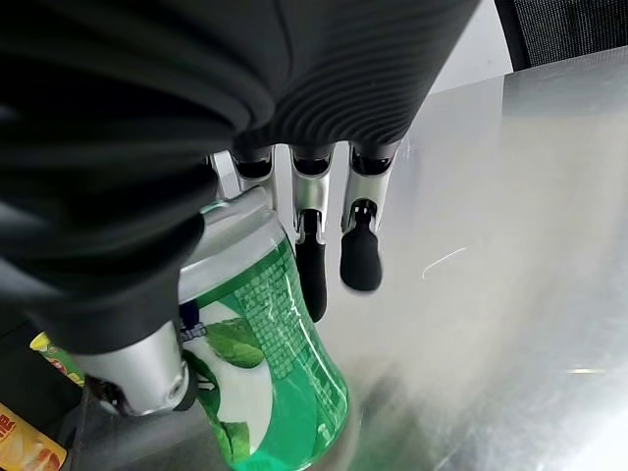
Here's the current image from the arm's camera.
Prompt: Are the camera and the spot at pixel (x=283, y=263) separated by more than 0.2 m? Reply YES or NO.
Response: NO

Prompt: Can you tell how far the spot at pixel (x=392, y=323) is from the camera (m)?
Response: 0.164 m

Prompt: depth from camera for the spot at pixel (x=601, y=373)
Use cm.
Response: 11.1 cm

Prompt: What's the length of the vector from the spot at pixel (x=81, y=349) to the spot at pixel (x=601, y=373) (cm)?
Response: 16.3 cm

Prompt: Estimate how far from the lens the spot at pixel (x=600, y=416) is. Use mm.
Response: 102 mm

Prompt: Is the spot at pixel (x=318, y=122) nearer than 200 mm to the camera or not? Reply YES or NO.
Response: YES

